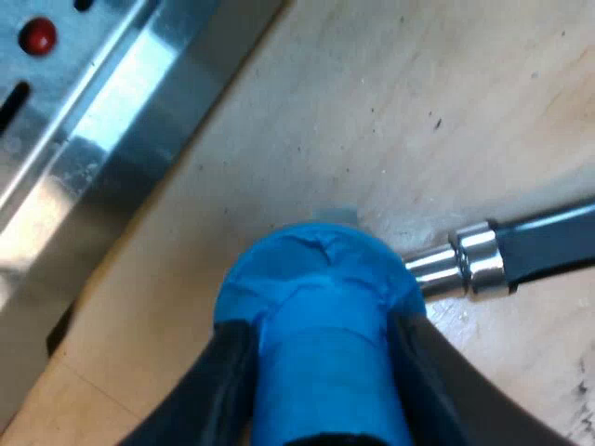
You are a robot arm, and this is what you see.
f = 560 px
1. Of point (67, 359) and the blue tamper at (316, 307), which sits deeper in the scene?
point (67, 359)
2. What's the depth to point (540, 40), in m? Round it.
0.20
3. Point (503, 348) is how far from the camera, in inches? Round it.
8
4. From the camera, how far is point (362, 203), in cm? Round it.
20
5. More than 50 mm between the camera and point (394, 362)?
Yes
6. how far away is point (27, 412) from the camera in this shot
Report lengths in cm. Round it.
20
